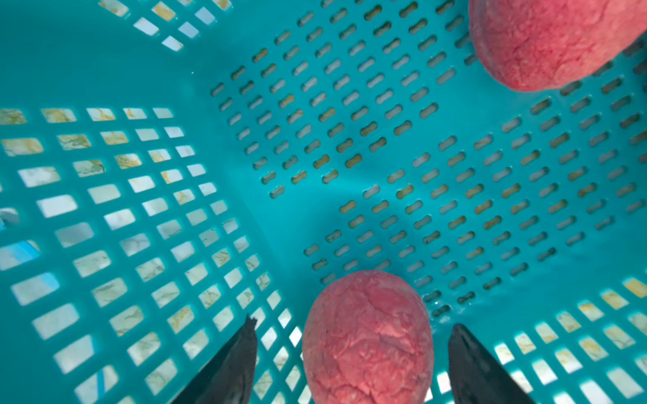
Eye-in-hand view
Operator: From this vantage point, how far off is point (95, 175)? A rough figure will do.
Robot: about 11cm
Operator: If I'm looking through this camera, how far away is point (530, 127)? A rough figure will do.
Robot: about 13cm
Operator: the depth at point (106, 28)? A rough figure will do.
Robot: about 13cm
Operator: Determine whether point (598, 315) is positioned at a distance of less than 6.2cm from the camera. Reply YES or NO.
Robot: NO
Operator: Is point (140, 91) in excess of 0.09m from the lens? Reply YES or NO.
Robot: YES
